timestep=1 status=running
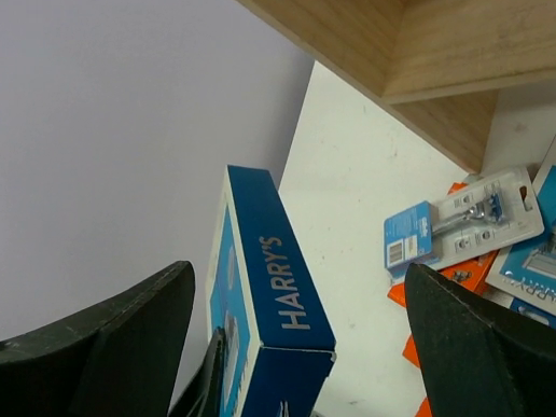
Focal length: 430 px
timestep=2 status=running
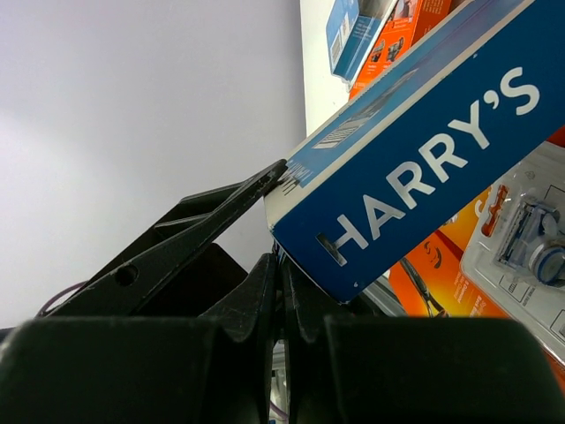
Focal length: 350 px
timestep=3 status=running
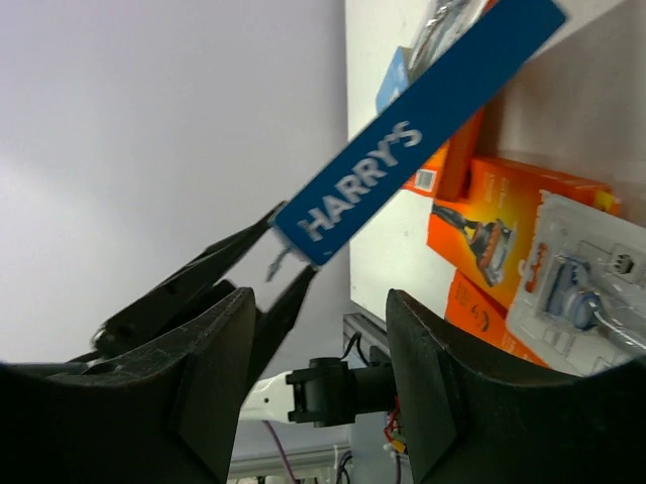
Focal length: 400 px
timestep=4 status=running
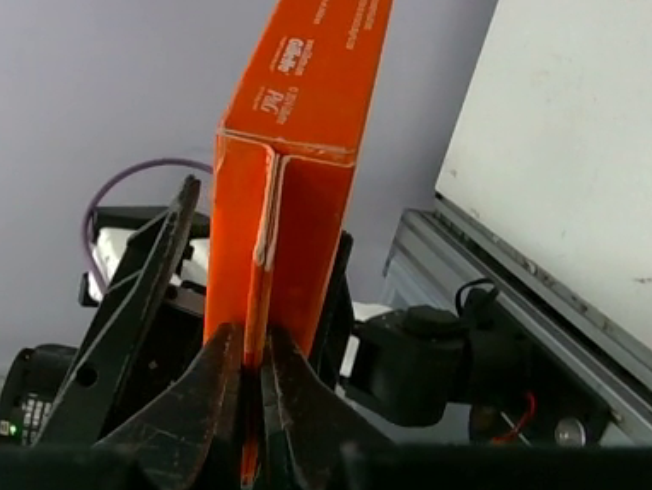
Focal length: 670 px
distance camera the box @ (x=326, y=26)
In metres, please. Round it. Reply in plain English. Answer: Close to 0.14 m.
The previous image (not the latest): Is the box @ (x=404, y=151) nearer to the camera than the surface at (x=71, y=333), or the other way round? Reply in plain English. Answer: The box @ (x=404, y=151) is the nearer one.
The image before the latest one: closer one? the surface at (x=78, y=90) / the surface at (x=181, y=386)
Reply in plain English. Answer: The surface at (x=181, y=386) sits closer.
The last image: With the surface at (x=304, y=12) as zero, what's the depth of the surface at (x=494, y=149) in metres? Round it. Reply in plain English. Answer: 0.53 m farther.
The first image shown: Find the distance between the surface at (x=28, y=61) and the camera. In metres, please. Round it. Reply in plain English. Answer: I'd estimate 0.66 m.
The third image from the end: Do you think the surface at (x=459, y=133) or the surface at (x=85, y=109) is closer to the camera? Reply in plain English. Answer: The surface at (x=459, y=133) is closer to the camera.
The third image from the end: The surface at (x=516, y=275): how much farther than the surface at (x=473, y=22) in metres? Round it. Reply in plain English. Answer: It's 0.08 m farther away.
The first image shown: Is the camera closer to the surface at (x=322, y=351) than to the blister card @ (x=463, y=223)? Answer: Yes.
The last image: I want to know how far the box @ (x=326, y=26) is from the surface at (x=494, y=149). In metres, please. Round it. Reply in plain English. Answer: roughly 0.56 m
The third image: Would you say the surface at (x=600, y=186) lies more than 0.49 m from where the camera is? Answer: No.
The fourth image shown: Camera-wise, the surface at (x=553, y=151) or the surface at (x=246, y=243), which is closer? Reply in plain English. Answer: The surface at (x=246, y=243) is nearer the lens.
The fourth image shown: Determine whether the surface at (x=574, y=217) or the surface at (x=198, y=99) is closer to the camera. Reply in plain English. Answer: Should be the surface at (x=574, y=217).
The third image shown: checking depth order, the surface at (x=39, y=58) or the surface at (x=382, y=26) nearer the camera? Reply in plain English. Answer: It looks like the surface at (x=382, y=26) is nearer.
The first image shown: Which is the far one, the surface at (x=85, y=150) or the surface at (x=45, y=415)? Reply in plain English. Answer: The surface at (x=85, y=150) is the more distant one.
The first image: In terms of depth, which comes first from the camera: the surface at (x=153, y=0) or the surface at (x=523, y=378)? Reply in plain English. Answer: I'd say the surface at (x=523, y=378).
